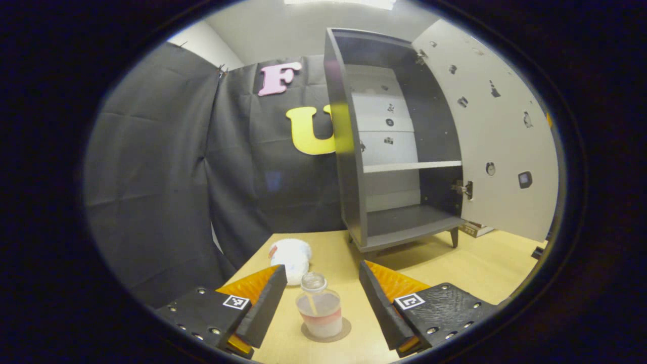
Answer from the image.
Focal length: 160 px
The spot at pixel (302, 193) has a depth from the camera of 845 mm.
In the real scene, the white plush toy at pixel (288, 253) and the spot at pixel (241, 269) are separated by 225 mm, point to point.
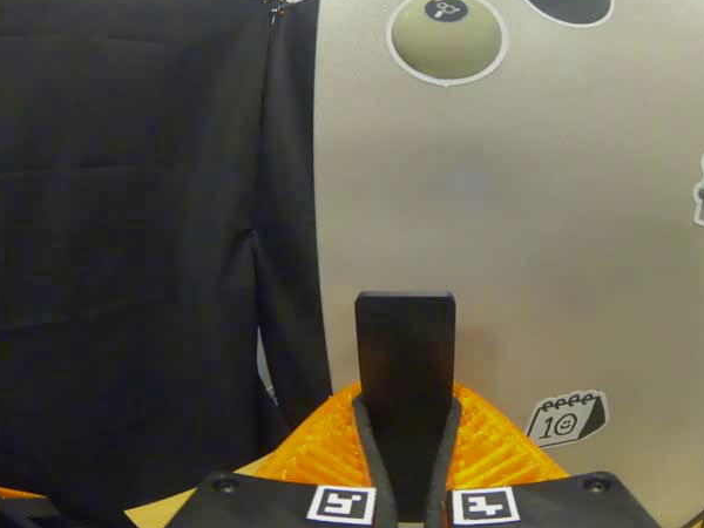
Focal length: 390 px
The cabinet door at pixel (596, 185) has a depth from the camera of 110 mm.
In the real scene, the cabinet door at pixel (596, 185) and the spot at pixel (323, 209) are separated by 101 mm, point to point.
